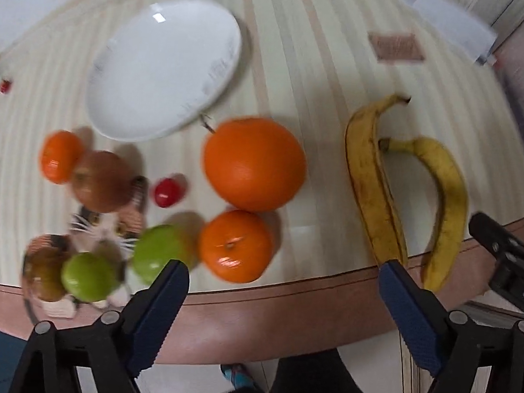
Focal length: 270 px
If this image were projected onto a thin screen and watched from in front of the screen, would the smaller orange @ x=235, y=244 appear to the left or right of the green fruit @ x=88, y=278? right
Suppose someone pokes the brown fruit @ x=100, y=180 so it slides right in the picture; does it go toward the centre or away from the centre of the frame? toward the centre
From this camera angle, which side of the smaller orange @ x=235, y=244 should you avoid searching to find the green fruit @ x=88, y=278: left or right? right
